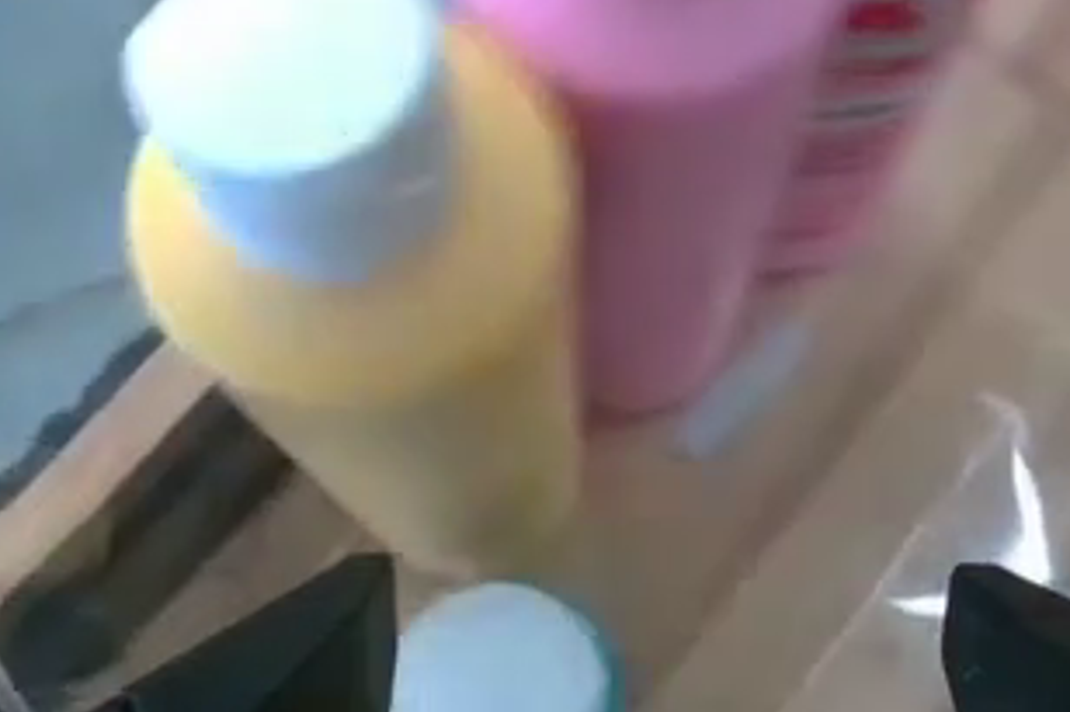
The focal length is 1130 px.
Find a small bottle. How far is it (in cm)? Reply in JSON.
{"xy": [349, 171], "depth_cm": 9.5}
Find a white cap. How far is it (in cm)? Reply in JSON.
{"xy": [279, 50], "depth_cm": 9.4}
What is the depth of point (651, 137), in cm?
13.1
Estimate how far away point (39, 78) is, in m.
1.255
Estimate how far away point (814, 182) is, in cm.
21.5
